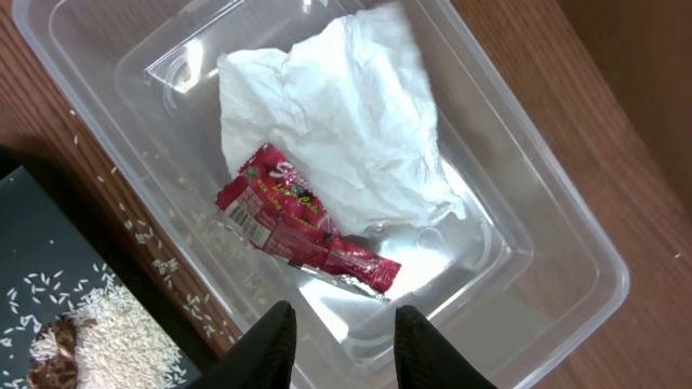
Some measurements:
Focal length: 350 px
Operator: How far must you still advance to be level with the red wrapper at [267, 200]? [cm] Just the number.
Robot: 15.4
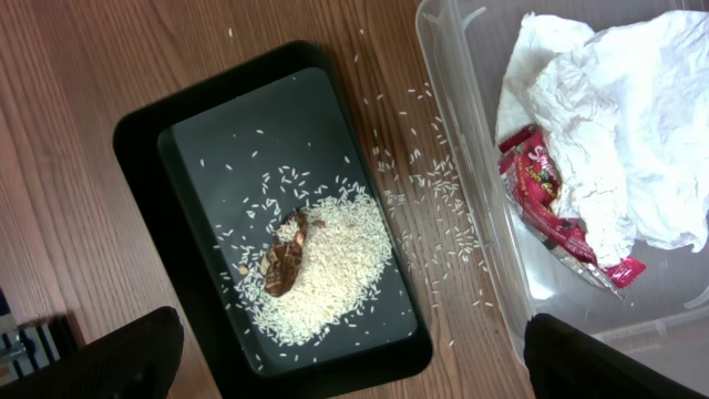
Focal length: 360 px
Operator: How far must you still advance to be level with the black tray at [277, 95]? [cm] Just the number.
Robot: 23.3
